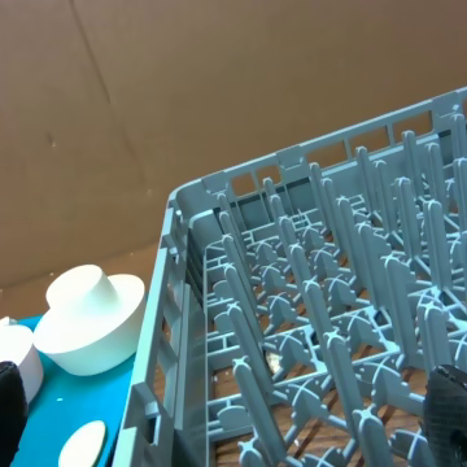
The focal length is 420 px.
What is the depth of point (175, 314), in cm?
33.4
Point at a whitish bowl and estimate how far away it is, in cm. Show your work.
Location: (95, 340)
Opposite edges: (76, 375), (103, 270)
Apparent size = sqrt((103 - 76)^2 + (375 - 270)^2) = 108 px
Actual size: about 10.4 cm
Depth = focal length * actual size / apparent size = 420 * 10.4 / 108 = 40.4 cm
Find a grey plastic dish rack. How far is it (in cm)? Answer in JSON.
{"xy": [395, 260], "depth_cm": 27.1}
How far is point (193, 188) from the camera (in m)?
0.51
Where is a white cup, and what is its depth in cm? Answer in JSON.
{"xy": [78, 288], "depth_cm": 40.5}
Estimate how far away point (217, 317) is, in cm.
38.3
